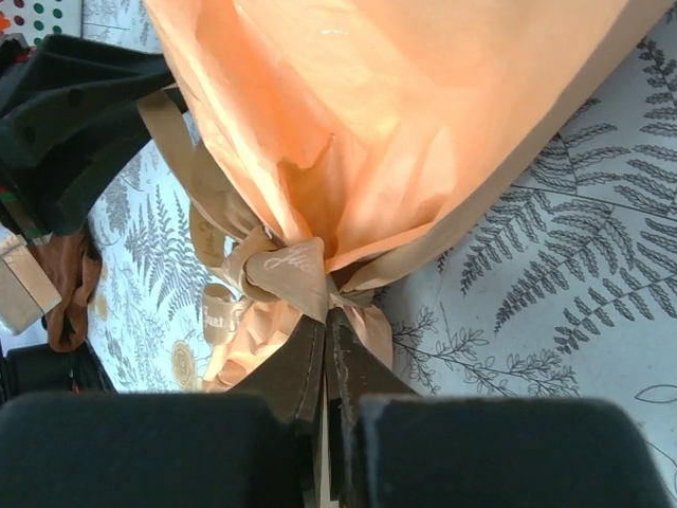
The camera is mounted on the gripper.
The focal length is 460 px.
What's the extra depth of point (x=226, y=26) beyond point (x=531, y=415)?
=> 11.6 cm.
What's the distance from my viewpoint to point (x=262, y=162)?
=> 15.3 cm.
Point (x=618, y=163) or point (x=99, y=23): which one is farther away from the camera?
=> Point (x=99, y=23).
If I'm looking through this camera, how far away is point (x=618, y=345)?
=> 13.8 cm.
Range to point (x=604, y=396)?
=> 14.1 cm.
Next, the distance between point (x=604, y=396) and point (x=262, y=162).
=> 13.1 cm.
